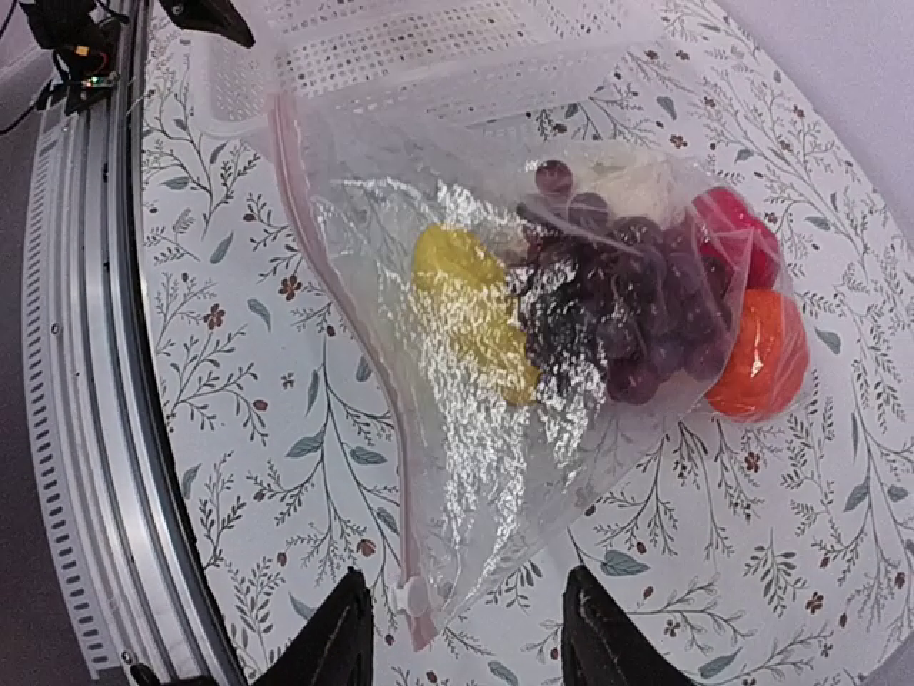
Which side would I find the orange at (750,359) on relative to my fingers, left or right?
right
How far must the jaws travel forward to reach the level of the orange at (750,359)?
approximately 13.7 cm
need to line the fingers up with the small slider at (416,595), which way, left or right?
left
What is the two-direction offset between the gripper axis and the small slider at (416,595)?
left 2.7 cm; down 16.7 cm
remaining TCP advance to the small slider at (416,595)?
approximately 11.5 cm
